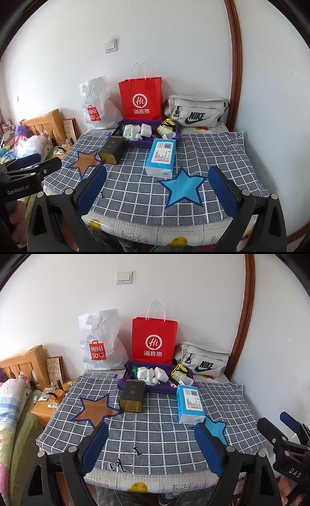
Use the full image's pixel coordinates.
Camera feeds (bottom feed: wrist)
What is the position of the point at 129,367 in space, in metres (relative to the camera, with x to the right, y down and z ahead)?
(-0.135, -0.067, 0.635)

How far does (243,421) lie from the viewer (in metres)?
0.432

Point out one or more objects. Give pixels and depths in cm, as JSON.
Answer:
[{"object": "table", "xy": [163, 439], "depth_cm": 35.0}]

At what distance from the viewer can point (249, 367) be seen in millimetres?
656

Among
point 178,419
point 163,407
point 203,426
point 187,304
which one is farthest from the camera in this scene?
point 187,304

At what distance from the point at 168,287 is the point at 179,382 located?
21.50 inches

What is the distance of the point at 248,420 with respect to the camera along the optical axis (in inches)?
17.25

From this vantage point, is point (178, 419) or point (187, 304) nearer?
point (178, 419)

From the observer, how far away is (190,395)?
17.98 inches

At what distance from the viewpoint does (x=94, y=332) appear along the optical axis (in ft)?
1.600

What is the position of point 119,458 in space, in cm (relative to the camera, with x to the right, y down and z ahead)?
(-9.6, 21.4, 28.3)

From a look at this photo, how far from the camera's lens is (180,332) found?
2.357 ft

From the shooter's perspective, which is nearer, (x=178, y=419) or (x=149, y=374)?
(x=178, y=419)

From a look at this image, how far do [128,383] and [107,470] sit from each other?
1.050 feet

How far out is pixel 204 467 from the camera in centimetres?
27.4

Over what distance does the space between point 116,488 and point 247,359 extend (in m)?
0.971

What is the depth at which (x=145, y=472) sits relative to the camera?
10.06 inches

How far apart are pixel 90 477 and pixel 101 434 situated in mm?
270
